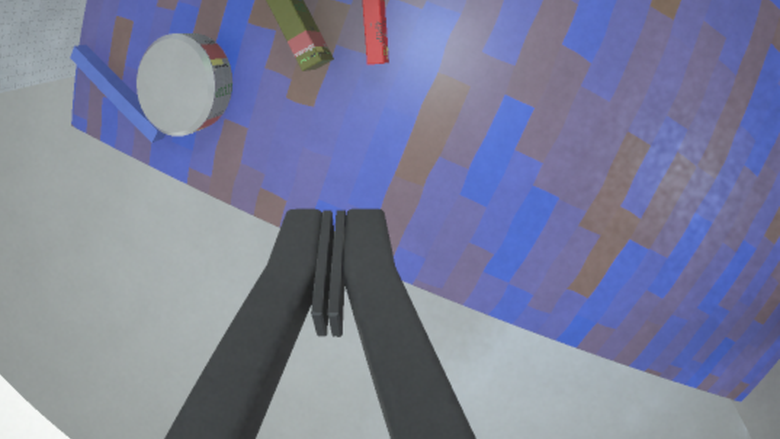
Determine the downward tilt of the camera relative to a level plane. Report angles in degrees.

65 deg

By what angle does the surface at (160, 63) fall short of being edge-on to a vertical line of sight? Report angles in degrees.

90 deg

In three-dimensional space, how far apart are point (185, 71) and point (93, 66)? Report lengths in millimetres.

137 millimetres

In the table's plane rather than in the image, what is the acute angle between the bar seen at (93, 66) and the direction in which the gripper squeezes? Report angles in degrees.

40 deg

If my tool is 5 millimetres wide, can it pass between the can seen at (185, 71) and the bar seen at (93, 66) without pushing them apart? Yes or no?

yes

